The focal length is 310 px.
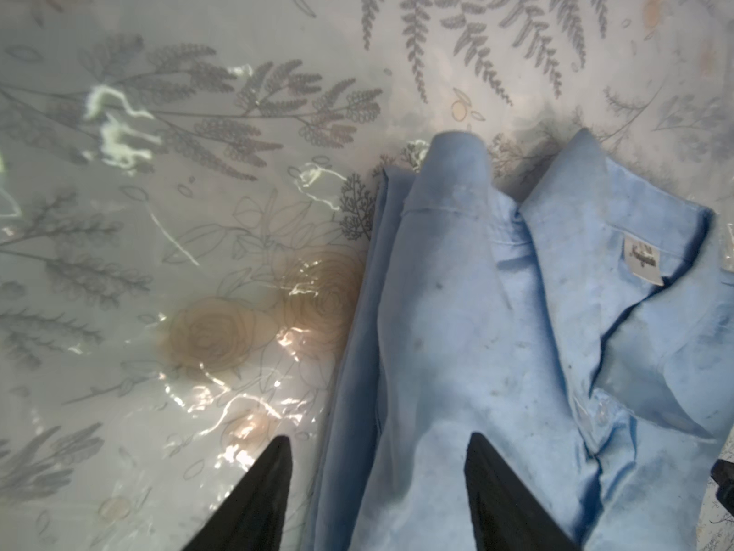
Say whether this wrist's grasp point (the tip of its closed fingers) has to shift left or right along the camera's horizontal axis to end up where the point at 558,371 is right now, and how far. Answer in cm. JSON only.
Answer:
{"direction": "right", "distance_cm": 8.3}

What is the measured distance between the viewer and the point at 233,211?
102 millimetres

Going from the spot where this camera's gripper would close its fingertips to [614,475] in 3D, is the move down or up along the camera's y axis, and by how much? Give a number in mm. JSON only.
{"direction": "down", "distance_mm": 48}

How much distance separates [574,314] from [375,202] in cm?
9.7

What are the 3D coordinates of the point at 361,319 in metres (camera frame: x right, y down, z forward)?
(-0.002, 0.016, 0.119)

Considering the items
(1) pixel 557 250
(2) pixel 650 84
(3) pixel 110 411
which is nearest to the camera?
(3) pixel 110 411

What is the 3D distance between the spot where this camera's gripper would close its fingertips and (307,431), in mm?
43

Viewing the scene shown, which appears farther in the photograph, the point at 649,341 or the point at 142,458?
the point at 649,341

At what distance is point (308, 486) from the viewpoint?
13.4 cm

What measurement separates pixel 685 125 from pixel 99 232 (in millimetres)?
288

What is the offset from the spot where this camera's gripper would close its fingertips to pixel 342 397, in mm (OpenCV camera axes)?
(-12, -5, 26)

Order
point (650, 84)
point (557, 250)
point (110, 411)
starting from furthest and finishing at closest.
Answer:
point (650, 84) → point (557, 250) → point (110, 411)

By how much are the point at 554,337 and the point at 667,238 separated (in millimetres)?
102

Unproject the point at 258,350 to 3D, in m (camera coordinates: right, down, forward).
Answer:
(-0.040, 0.026, 0.114)

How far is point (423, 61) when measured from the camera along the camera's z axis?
11.5cm

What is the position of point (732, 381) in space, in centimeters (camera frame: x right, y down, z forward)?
(23.6, 6.4, 19.4)

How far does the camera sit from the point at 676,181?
0.607ft

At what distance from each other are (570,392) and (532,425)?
0.02 m

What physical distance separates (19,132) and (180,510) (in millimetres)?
123

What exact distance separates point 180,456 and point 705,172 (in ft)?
1.06

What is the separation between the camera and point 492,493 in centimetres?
7.4

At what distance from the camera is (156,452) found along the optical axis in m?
0.11

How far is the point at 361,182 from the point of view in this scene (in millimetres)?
116

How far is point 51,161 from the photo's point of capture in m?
0.08

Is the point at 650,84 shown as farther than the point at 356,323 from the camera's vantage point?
Yes

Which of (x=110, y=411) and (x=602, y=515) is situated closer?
(x=110, y=411)

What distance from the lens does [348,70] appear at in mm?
106
